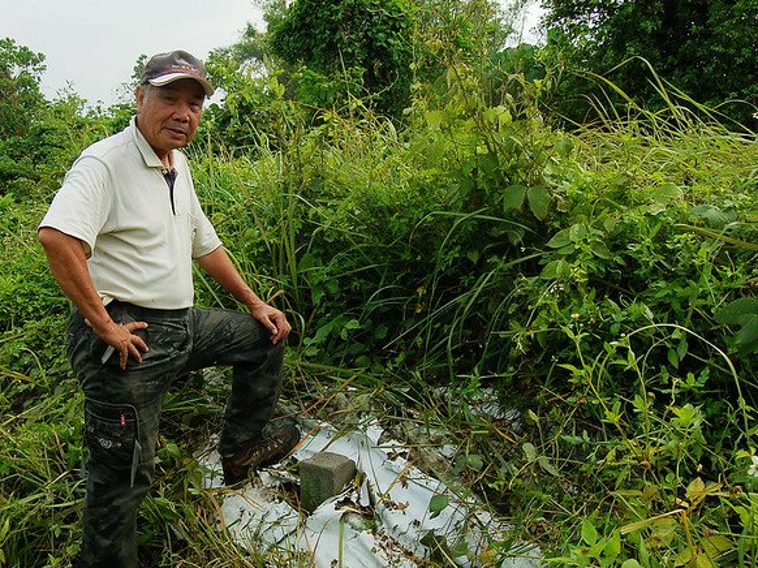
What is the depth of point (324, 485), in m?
2.807
